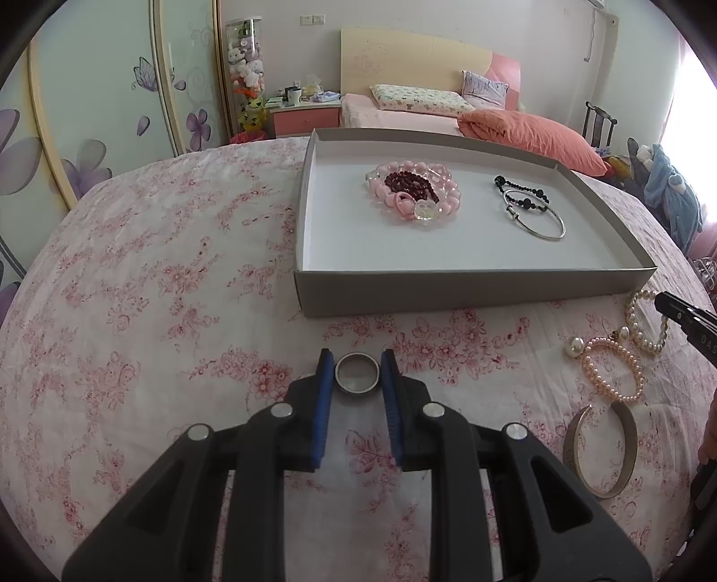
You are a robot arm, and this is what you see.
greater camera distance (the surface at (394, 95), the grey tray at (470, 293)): surface at (394, 95)
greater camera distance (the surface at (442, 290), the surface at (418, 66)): surface at (418, 66)
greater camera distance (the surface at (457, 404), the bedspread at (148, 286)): bedspread at (148, 286)
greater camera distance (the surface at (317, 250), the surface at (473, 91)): surface at (473, 91)
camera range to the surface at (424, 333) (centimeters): 14.2
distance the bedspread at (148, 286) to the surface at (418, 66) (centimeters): 220.8
